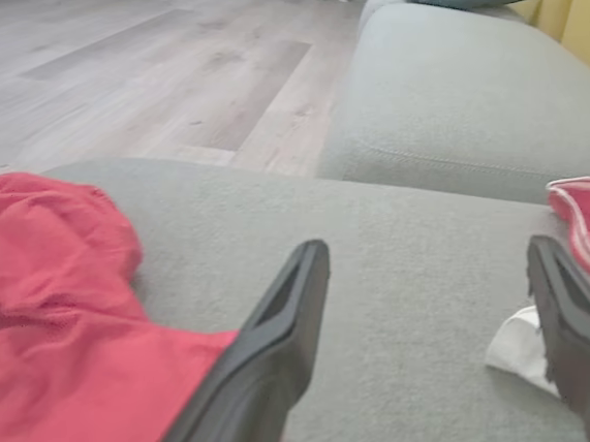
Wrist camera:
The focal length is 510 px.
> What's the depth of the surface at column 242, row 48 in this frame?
2.172 metres or so.
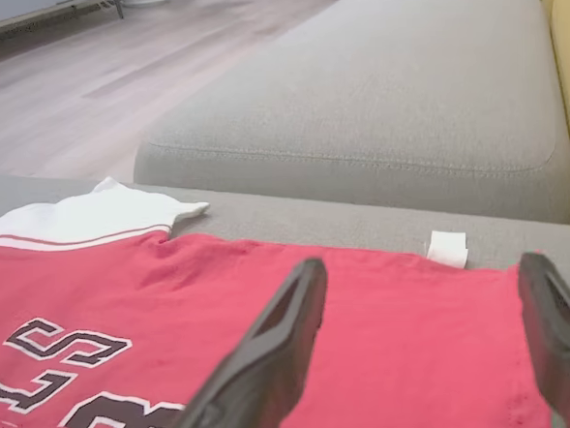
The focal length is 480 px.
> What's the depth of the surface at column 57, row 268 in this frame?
0.349 metres or so.
